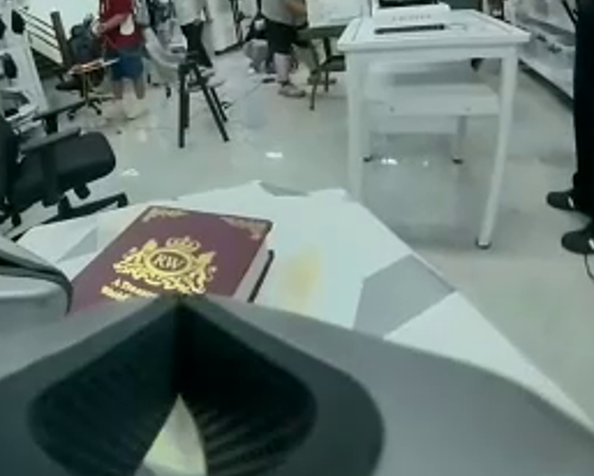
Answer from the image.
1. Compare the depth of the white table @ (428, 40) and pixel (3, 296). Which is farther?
white table @ (428, 40)
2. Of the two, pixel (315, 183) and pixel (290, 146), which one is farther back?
pixel (290, 146)
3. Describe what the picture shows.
A dark red book with a gold crest lies on a white and grey tabletop in a busy indoor room, with a white table, a black office chair and several people in the background.
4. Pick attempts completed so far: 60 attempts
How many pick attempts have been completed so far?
60 attempts have been completed so far.
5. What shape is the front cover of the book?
Rectangular
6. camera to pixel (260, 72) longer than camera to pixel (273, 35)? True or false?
true
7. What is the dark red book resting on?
A white and grey tabletop
